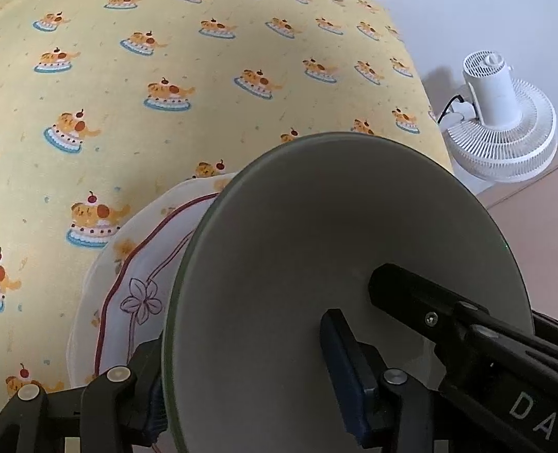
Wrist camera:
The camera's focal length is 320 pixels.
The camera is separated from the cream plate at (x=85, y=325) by 117 mm.
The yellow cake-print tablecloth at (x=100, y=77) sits 208 mm from the camera.
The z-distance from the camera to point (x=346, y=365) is 86 mm.
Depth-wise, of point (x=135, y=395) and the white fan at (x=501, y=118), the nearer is point (x=135, y=395).
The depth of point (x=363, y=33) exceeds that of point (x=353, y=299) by 267 mm.
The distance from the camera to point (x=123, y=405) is 63 mm.
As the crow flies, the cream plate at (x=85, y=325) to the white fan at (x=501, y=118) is 725 mm.
